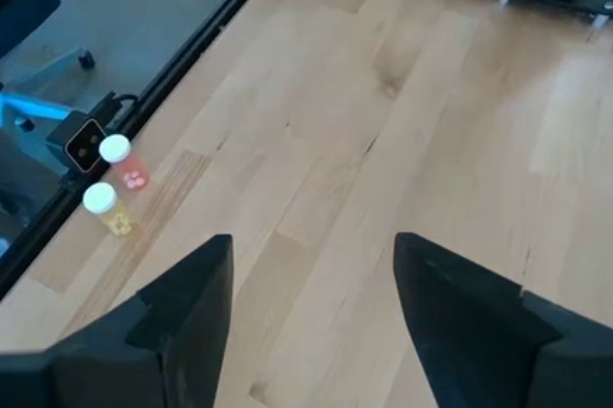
Horizontally, the white cap seen at column 100, row 199 falls on this side of the gripper in the photo: left
Going from the white cap seen at column 100, row 199 to the pink bottle seen at column 115, row 147 in camera left/right, up/down and forward/back terms: 0.3cm to the right, 4.6cm up and 2.9cm forward.
